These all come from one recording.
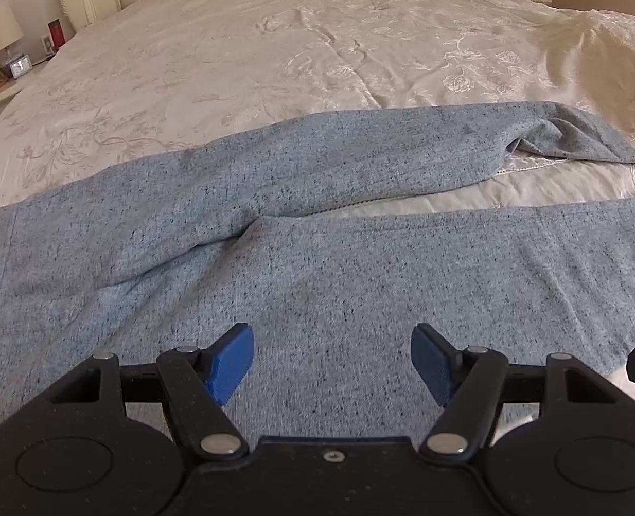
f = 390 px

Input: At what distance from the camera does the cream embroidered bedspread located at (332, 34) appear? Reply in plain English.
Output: Roughly 719 mm from the viewpoint.
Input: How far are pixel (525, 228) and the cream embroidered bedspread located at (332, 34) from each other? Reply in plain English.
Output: About 626 mm.
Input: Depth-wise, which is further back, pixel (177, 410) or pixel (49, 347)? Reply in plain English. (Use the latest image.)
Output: My answer is pixel (49, 347).
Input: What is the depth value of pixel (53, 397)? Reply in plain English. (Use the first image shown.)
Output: Roughly 68 mm from the viewpoint.
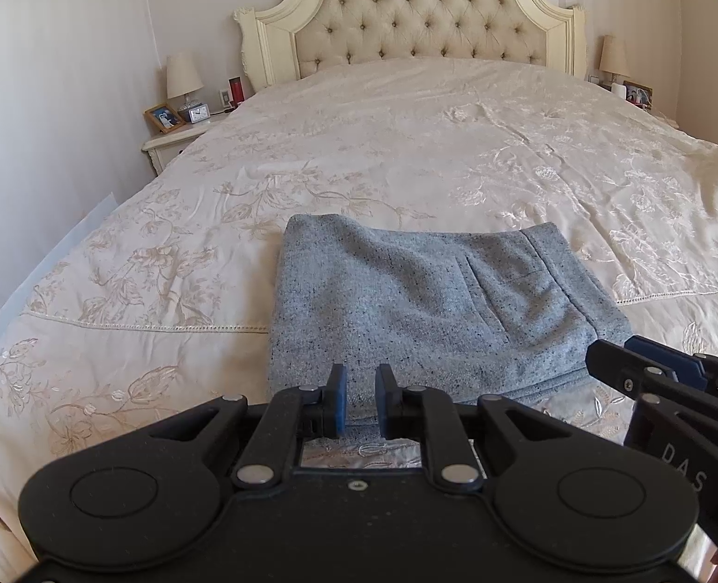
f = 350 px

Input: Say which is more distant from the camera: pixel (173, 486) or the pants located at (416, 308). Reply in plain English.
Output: The pants located at (416, 308), it's more distant.
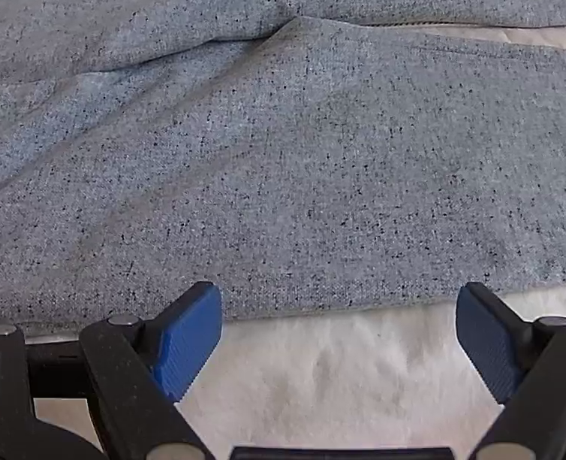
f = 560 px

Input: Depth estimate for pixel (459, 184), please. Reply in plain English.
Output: About 284 mm from the camera.
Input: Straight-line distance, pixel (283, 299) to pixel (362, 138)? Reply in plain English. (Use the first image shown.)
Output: Looks like 227 mm.
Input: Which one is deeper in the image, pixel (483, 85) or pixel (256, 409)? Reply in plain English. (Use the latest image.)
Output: That would be pixel (483, 85).
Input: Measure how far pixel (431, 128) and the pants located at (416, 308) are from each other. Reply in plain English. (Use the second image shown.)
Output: My estimate is 622 mm.
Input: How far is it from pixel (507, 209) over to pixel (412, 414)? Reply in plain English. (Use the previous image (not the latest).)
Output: 406 mm
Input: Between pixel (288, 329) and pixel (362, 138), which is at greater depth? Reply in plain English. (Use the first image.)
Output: Pixel (362, 138), I'd say.
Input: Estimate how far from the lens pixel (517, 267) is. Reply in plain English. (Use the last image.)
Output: 251 mm from the camera.
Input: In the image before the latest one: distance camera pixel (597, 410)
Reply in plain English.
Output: About 207 mm from the camera.
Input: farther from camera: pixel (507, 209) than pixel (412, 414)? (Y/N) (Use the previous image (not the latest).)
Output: Y
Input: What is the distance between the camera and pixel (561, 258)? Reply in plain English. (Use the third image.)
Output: 253 mm or so.
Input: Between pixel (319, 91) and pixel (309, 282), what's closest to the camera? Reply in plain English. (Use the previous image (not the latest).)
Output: It looks like pixel (309, 282) is nearer.
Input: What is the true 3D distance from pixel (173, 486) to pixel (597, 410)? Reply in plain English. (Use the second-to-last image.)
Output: Roughly 272 mm in a straight line.
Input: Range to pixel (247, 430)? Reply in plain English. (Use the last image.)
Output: It's about 224 mm away.
